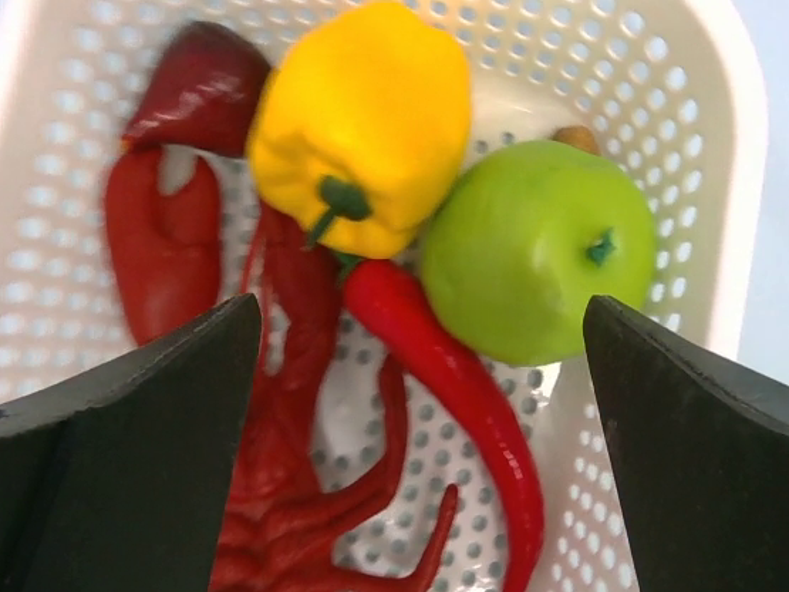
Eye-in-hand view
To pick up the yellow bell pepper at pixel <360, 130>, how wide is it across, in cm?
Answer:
6.8
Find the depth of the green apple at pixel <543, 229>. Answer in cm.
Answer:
18.3
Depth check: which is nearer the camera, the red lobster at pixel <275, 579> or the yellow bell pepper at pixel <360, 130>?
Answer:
yellow bell pepper
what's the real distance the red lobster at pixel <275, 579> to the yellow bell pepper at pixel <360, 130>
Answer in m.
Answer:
0.166
